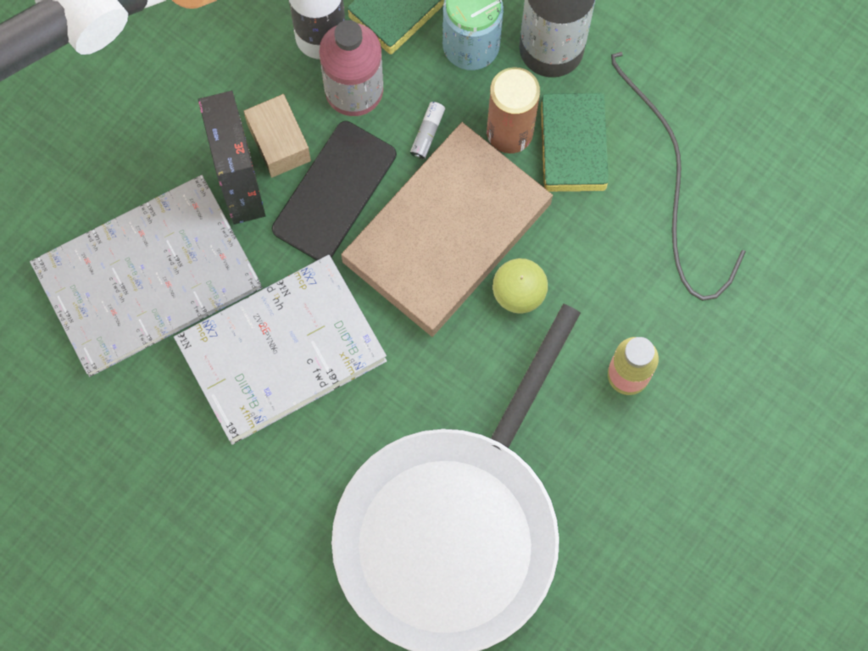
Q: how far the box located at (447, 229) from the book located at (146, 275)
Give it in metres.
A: 0.3 m
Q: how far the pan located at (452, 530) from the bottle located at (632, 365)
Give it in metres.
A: 0.3 m
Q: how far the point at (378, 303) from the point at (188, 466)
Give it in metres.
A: 0.3 m
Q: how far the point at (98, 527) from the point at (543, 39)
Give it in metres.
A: 0.7 m
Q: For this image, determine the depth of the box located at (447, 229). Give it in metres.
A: 2.0 m
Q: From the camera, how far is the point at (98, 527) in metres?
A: 1.9 m
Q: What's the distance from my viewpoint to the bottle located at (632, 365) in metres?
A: 1.9 m
